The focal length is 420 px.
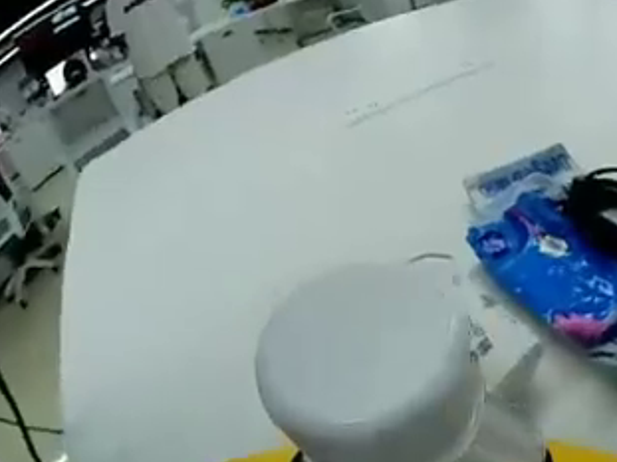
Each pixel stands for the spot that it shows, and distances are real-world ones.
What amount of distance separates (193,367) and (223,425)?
64 mm

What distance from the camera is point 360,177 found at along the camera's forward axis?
1.445 ft

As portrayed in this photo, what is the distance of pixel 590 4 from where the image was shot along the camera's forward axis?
2.909 ft

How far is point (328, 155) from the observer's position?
0.503m

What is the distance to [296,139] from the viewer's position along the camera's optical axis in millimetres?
574

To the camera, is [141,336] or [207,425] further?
[141,336]

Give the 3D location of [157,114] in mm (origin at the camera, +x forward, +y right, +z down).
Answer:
(2699, -1071, -795)

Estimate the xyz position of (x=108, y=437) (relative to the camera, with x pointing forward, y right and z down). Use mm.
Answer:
(287, -176, 157)

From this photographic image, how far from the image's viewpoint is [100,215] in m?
0.643

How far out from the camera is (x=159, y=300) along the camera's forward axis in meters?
0.398

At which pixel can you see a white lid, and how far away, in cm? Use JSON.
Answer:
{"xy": [377, 367], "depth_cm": 5.8}

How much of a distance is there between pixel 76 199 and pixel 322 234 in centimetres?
64.1

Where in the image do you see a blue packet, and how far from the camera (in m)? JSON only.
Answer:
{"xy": [576, 264], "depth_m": 0.231}

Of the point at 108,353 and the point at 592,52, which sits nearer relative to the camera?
the point at 108,353

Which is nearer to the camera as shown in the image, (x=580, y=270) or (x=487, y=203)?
(x=580, y=270)

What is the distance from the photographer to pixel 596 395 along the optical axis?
0.180 meters

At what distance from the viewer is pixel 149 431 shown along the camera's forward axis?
0.913ft

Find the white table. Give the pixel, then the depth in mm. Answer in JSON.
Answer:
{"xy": [268, 169], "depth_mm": 530}

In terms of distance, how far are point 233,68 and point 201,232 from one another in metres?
2.988

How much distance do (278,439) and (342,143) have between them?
0.370 metres
